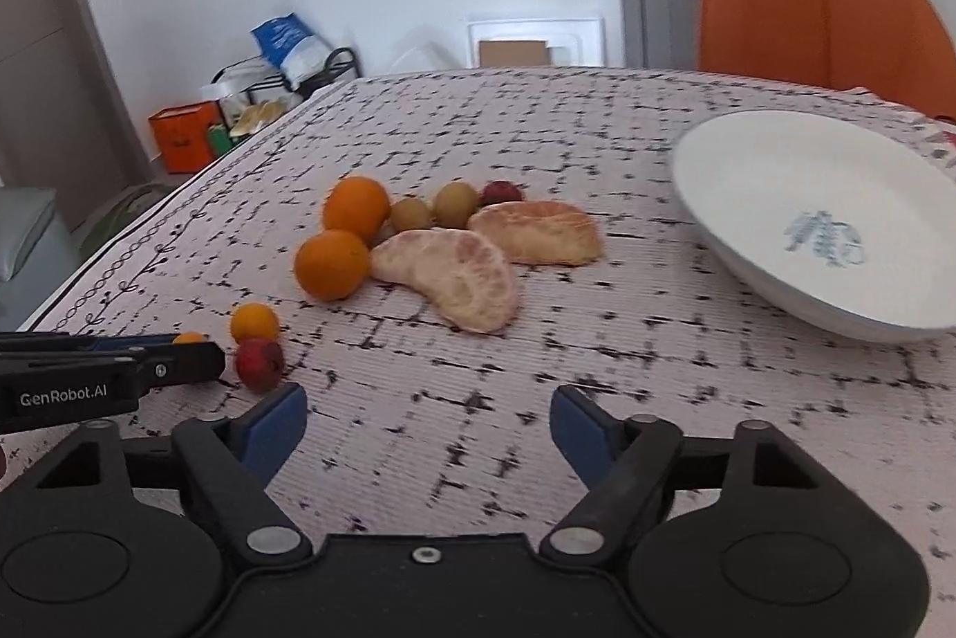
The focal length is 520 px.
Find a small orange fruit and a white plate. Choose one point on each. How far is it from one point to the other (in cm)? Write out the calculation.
Small orange fruit: at (333, 262), depth ≈ 25.3 cm
White plate: at (825, 215), depth ≈ 23.7 cm
Difference across the image ≈ 28.2 cm
Depth difference = 25.3 − 23.7 = 1.6 cm
Total distance = √(difference across the image² + depth difference²) = √(28.2² + 1.6²) = 28.2 cm
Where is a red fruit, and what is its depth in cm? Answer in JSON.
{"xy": [260, 362], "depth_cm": 21.5}
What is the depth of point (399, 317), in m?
0.250
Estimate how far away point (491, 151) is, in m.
0.358
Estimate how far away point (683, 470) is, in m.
0.078
